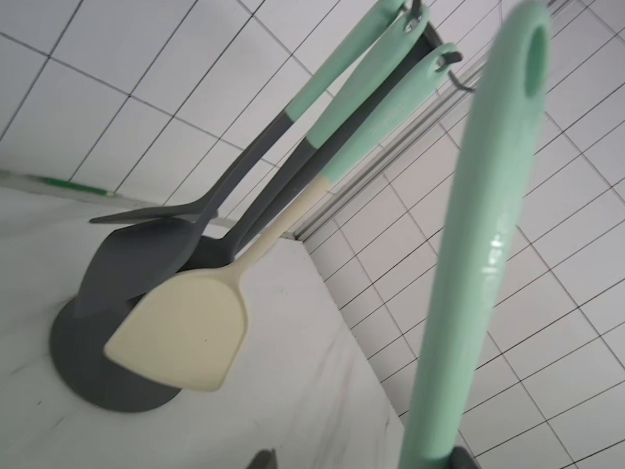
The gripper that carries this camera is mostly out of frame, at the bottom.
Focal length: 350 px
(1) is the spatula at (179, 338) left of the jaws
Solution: Yes.
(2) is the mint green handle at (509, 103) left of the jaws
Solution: No.
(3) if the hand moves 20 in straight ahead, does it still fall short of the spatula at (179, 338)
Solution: No.
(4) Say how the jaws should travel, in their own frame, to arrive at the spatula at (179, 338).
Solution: Left: 5.8 in, down: 3.6 in, forward: 6.6 in.
